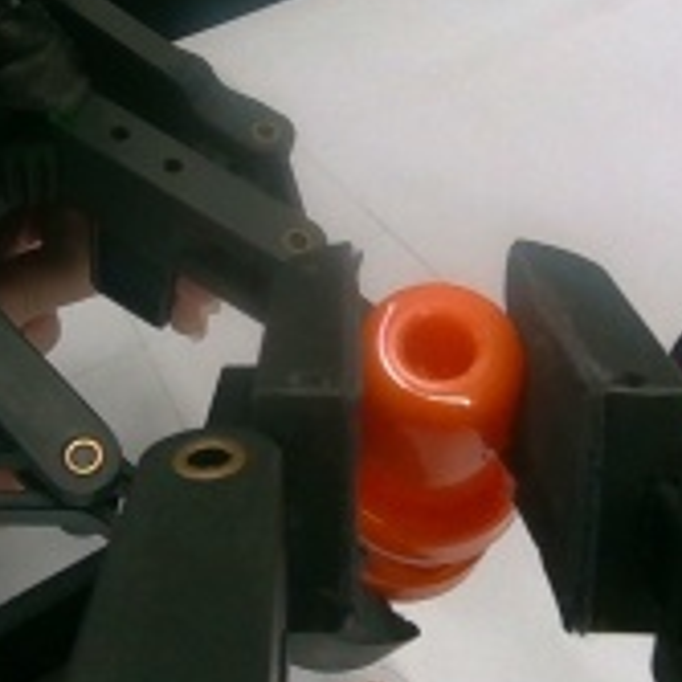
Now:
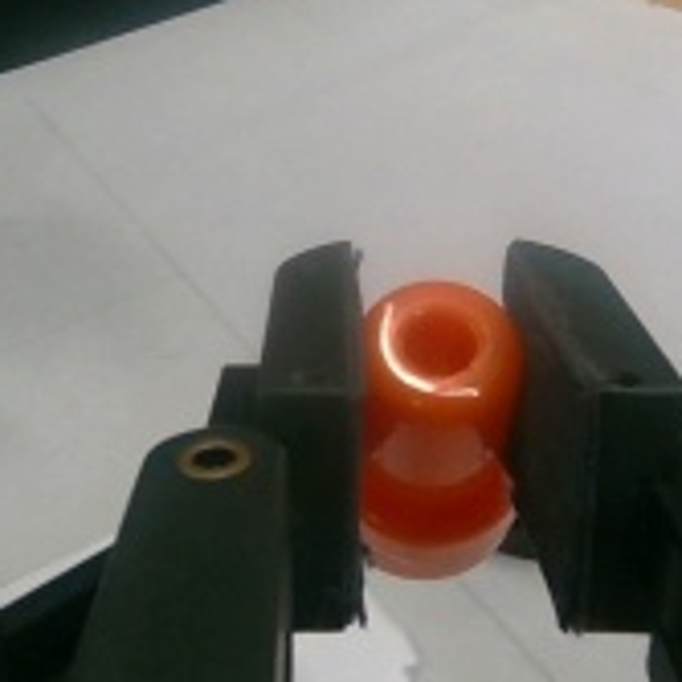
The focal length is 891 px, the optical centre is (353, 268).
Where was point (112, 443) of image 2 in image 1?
hidden
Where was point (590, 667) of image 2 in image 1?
out of view
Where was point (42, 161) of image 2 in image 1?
hidden
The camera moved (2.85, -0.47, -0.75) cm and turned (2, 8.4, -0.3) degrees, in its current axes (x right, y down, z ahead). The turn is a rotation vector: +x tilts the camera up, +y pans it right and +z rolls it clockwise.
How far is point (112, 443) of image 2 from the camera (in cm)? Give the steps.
Match in image 1: hidden, so can't triangulate
Depth ≈ 25.7 cm
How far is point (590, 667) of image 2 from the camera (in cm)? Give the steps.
Match in image 1: out of view, so can't triangulate
Depth ≈ 18.6 cm
